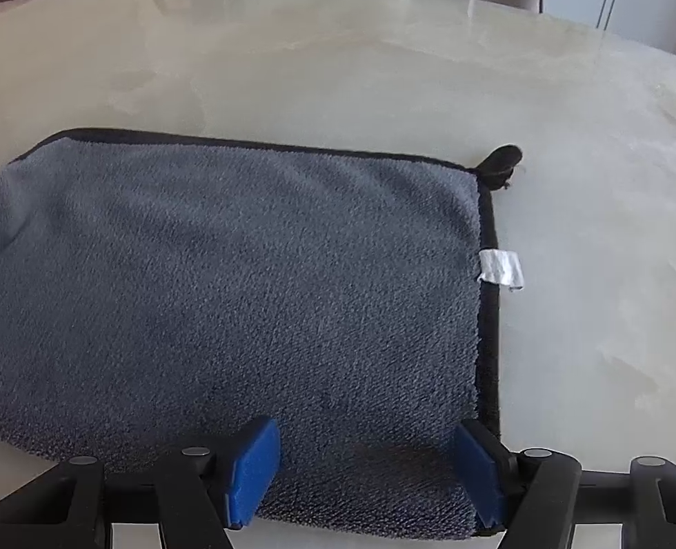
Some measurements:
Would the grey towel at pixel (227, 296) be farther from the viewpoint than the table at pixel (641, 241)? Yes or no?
no

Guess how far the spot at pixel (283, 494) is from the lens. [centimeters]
Roughly 15.6 cm.

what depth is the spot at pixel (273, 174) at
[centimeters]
Somewhere near 25.5 cm.

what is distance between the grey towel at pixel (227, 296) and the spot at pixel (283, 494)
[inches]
Somewhere around 3.2 in.

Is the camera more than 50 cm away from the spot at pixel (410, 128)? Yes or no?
no

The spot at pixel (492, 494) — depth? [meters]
Roughly 0.096 m.

